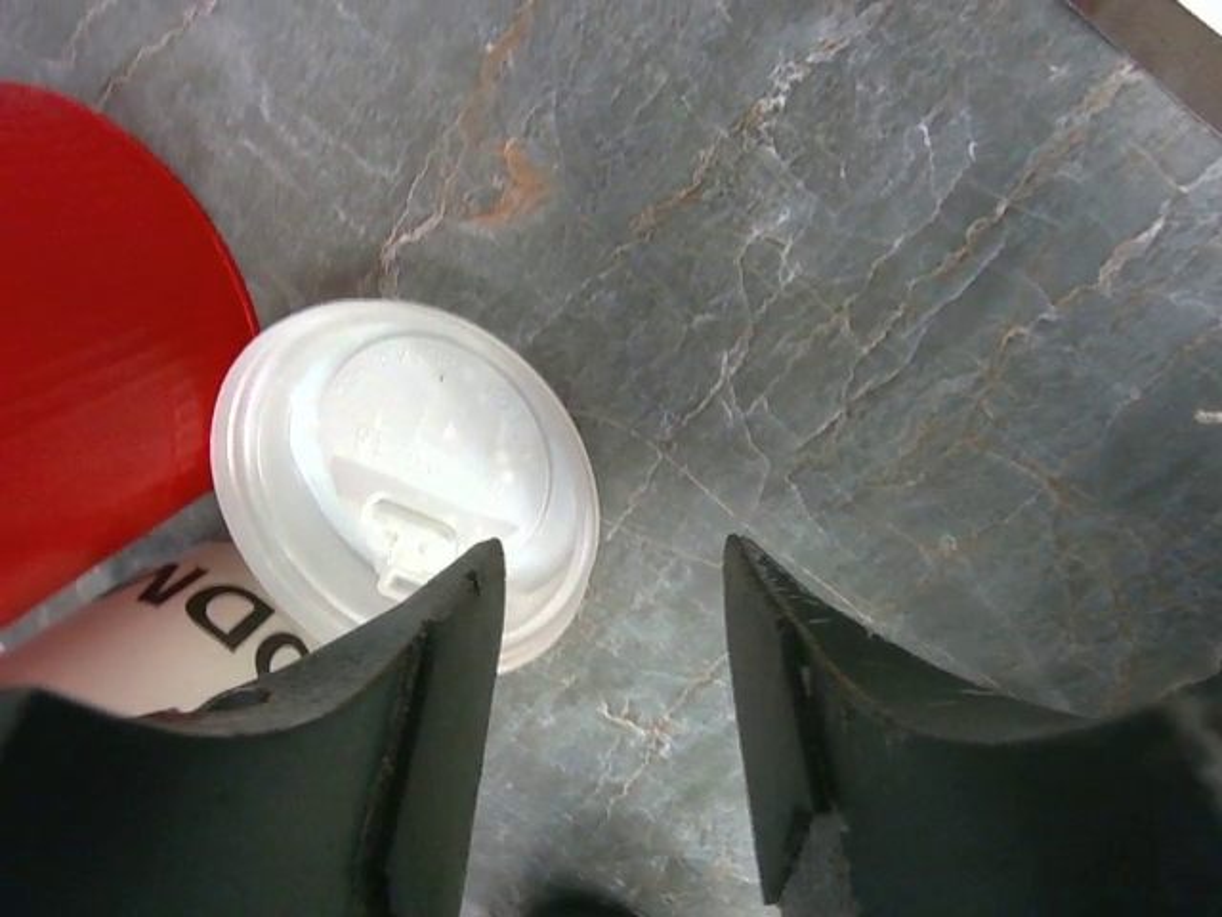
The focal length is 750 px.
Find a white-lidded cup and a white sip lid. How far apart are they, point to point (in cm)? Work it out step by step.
White-lidded cup: pixel (193, 629), depth ≈ 17.8 cm
White sip lid: pixel (388, 440), depth ≈ 17.0 cm
Difference across the image ≈ 6.7 cm
Depth difference = 17.8 - 17.0 = 0.8 cm
Distance = √(difference across the image² + depth difference²) = √(6.7² + 0.8²) = 6.7 cm
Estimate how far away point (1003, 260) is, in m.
0.130
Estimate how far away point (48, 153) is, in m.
0.144
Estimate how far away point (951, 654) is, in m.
0.169
